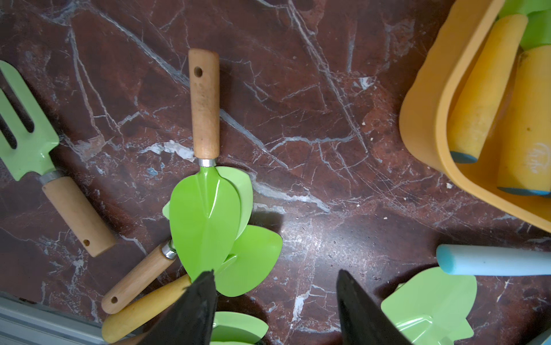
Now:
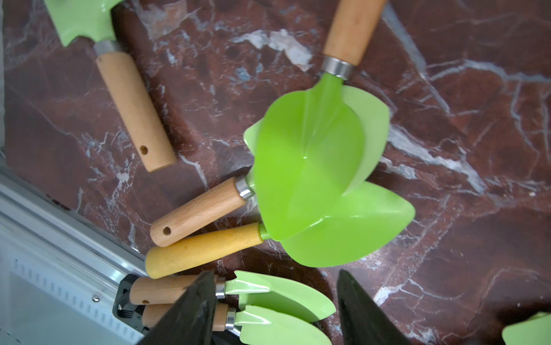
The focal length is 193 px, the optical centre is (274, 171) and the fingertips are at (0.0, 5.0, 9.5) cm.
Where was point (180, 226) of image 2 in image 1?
[124, 293]
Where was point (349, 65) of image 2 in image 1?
[210, 159]
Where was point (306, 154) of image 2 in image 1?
[209, 214]
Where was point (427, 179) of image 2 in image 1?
[293, 211]
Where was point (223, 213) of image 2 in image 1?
[157, 273]
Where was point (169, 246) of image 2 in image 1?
[120, 311]
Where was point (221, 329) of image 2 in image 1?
out of view
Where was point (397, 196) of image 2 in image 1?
[269, 230]
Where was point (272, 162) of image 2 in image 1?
[185, 226]
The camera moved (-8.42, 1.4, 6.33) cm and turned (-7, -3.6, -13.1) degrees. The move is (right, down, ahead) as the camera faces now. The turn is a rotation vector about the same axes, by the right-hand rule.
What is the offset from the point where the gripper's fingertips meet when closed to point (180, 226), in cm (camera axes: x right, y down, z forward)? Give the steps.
Match in image 1: (124, 293)
Lens distortion: small
Without the rotation = (124, 293) rotated by (7, 3.6, 13.1) degrees = (131, 226)
Disparity in x = 131 - 180 = -49 px
Pixels from centre = 131 - 274 = -143 px
Depth = (focal length * move right - pixels from centre * move ahead) / disparity = (193 * (-8.42) - (-143) * 6.33) / (-49) = (-1625.06 - (-905.19)) / (-49) = -719.87 / (-49) = 14.7 cm
Right of the camera ≈ -7.3 cm
Down from the camera ≈ 4.0 cm
From the fingertips = (right, down, depth) - fingertips = (-7.3, 4.0, 14.7) - (0.0, 5.0, 9.5) = (-7.3, -1.0, 5.2) cm
Would closing now pinch that exact spot? no
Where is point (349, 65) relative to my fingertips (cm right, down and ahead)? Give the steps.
Match in image 1: (210, 159)
Lens distortion: small
Without the rotation = (210, 159) rotated by (7, 3.6, 13.1) degrees = (229, 123)
Disparity in x = 229 - 349 = -120 px
Pixels from centre = 229 - 274 = -45 px
Depth = (focal length * move right - pixels from centre * move ahead) / disparity = (193 * (-8.42) - (-45) * 6.33) / (-120) = (-1625.06 - (-284.85)) / (-120) = -1340.21 / (-120) = 11.2 cm
Right of the camera ≈ 4.4 cm
Down from the camera ≈ -5.7 cm
From the fingertips = (right, down, depth) - fingertips = (4.4, -5.7, 11.2) - (0.0, 5.0, 9.5) = (4.4, -10.7, 1.7) cm
Would closing now pinch that exact spot? no
